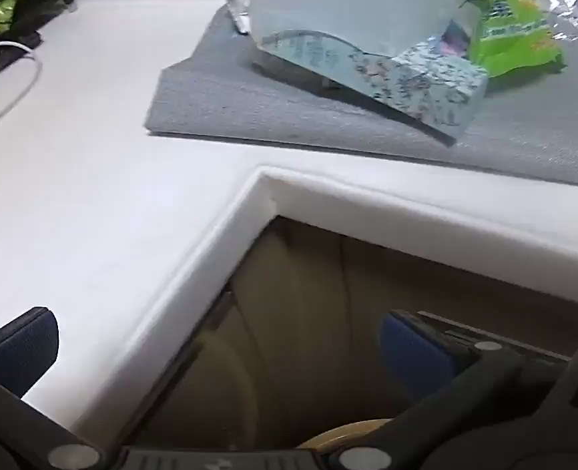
Operator: How far are point (421, 131) and point (155, 274) from each other in millimetres? No need to be exact.
Robot: That's roughly 167 mm.
Operator: In terms of distance from the camera, does point (339, 101) exceed point (155, 274)? True or false?
Robot: True.
Operator: Let me know the depth of point (189, 326). I need it in millimetres. No need to be exact.
Robot: That's 268 mm.
Operator: What's the distance between point (574, 245) and point (69, 276) in millimetres? No need to be exact.
Robot: I get 268 mm.
